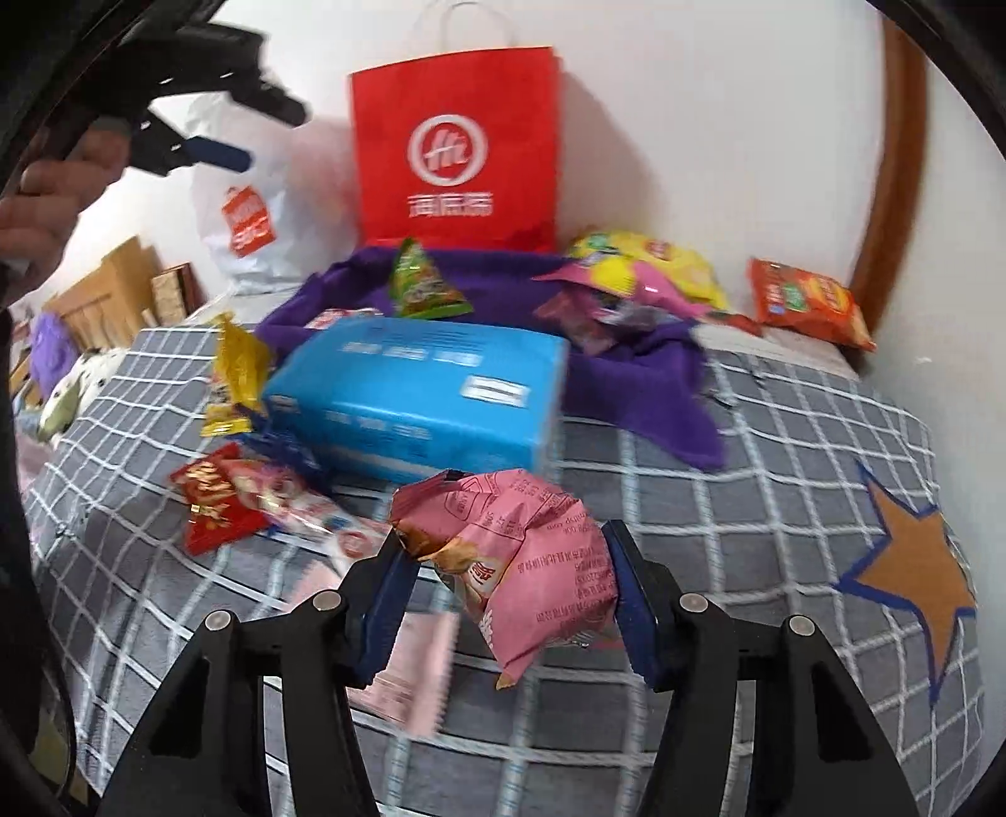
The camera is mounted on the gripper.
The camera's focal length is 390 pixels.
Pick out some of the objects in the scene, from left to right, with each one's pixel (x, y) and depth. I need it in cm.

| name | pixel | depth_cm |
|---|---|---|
| red snack packet | [219, 516] | 16.5 |
| yellow snack packet | [242, 362] | 22.9 |
| white plastic bag | [279, 222] | 36.1 |
| blue box | [394, 399] | 17.2 |
| light pink packet | [411, 692] | 11.5 |
| green snack bag | [418, 290] | 32.0 |
| red paper bag | [459, 149] | 32.9 |
| light pink packet | [593, 338] | 29.5 |
| purple cloth | [647, 386] | 22.2 |
| yellow snack bag | [689, 271] | 38.5 |
| red snack packet | [739, 321] | 37.7 |
| red snack packet | [807, 303] | 35.7 |

